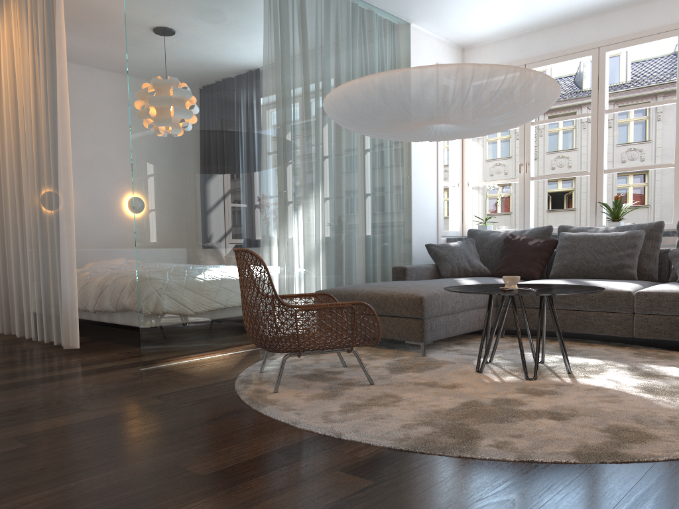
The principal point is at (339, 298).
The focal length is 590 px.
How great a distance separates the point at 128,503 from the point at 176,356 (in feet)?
6.97

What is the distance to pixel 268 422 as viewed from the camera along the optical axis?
7.86ft

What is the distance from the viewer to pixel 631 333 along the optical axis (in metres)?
3.84

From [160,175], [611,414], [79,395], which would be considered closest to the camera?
[611,414]

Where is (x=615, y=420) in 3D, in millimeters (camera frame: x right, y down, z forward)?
(1092, 482, 2318)

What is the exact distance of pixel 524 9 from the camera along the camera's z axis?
5.17 metres

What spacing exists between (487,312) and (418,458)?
151cm

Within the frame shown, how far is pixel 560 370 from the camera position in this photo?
3.24 metres

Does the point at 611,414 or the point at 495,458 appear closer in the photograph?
the point at 495,458

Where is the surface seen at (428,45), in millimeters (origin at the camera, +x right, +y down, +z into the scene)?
(864, -2455, 5682)

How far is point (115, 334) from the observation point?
4.62 meters

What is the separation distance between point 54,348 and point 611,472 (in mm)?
3936

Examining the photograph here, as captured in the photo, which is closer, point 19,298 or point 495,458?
point 495,458

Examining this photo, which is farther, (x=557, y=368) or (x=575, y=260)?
(x=575, y=260)

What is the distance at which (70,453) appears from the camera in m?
2.06

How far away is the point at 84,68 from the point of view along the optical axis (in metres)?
6.49

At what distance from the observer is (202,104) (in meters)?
3.78

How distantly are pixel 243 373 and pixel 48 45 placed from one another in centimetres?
268

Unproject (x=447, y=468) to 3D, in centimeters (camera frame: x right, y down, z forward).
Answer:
(34, 54, 186)

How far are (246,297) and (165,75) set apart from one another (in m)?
1.62

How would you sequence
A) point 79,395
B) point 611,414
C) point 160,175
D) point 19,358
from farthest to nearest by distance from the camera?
1. point 19,358
2. point 160,175
3. point 79,395
4. point 611,414

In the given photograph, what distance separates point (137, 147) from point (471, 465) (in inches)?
105

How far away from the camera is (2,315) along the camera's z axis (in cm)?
491
